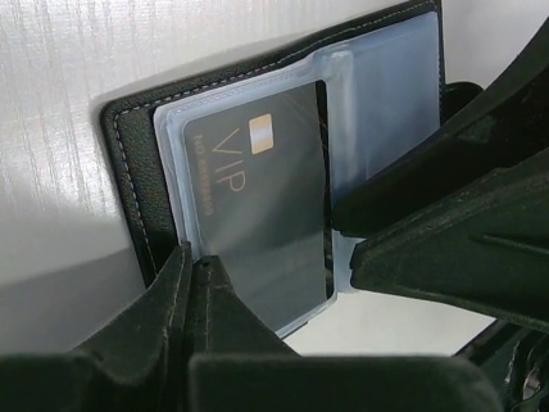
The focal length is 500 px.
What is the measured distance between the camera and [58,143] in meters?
0.118

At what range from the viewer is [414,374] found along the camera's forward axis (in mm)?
34

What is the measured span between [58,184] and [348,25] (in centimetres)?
11.4

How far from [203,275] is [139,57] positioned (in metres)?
0.059

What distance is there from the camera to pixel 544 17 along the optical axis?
292 millimetres

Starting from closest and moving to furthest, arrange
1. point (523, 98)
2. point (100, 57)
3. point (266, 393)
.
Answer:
point (266, 393) → point (100, 57) → point (523, 98)

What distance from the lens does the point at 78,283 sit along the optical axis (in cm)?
13.0

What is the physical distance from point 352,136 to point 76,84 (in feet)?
0.315

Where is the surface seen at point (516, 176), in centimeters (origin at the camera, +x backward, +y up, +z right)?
(-14.0, 0.8, 6.4)

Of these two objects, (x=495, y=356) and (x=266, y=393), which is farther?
(x=495, y=356)

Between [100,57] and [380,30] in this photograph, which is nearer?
[100,57]

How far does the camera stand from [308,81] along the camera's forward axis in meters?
0.160

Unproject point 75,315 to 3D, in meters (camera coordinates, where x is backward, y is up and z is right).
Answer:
(-0.131, -0.030, -0.054)

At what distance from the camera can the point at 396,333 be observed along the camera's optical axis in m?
0.261

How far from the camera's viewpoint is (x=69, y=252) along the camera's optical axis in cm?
12.6

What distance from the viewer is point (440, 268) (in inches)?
5.90

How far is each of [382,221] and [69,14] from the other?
0.122 meters

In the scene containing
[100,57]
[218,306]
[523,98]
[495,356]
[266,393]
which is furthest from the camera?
[495,356]

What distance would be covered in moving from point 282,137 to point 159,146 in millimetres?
42

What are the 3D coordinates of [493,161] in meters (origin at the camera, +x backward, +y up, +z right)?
(-0.177, 0.015, 0.073)

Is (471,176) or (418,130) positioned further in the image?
(418,130)

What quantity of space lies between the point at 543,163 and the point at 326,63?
0.069 meters

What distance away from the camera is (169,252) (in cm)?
14.2
